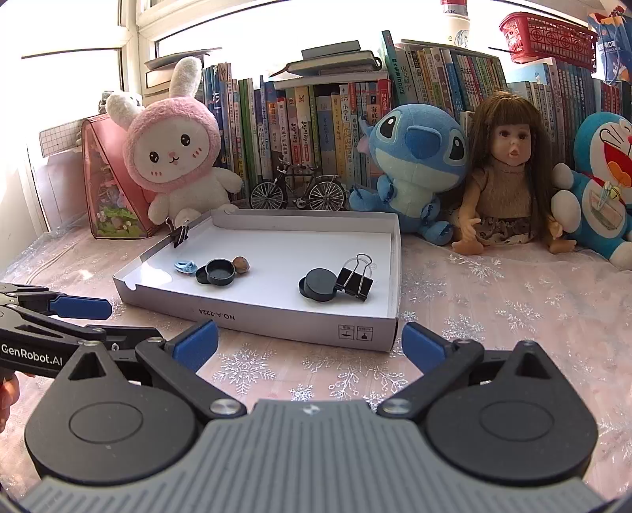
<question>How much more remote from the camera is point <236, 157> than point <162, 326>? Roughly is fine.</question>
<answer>Seen from the camera, point <236, 157> lies further off than point <162, 326> by about 28cm.</answer>
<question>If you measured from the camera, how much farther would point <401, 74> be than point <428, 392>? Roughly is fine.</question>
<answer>From the camera, point <401, 74> is more distant than point <428, 392> by 38cm.</answer>
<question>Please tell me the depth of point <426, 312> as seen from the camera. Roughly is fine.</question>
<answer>Seen from the camera, point <426, 312> lies at a depth of 26cm.</answer>
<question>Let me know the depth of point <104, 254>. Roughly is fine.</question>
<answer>The distance between the lens and point <104, 254> is 41cm.</answer>
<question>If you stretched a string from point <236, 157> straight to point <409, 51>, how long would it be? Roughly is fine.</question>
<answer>The Euclidean distance from point <236, 157> to point <409, 51> measures 39cm.</answer>
